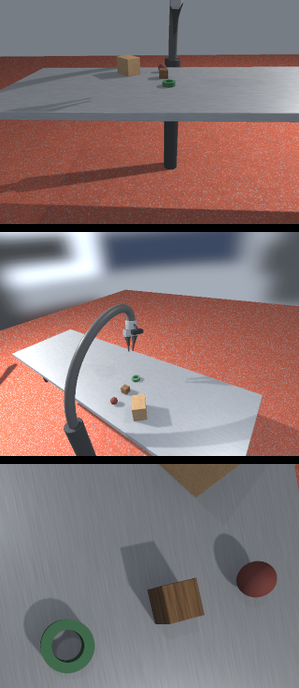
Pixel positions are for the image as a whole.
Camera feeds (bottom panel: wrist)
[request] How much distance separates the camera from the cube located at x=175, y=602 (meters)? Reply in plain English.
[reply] The cube located at x=175, y=602 appears at a camera distance of 0.312 m.
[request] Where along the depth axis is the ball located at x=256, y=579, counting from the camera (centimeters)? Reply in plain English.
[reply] The ball located at x=256, y=579 appears at a camera distance of 35.2 cm.
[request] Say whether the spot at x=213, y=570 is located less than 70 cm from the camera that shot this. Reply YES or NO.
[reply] YES
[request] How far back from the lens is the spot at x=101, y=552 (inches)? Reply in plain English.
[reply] Looking through the camera, the spot at x=101, y=552 is about 13.1 in away.
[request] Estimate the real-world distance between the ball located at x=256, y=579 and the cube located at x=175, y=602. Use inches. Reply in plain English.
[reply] The Euclidean distance from the ball located at x=256, y=579 to the cube located at x=175, y=602 measures 3.8 in.
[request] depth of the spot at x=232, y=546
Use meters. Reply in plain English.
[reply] Measured from the camera, the spot at x=232, y=546 is 0.390 m away.
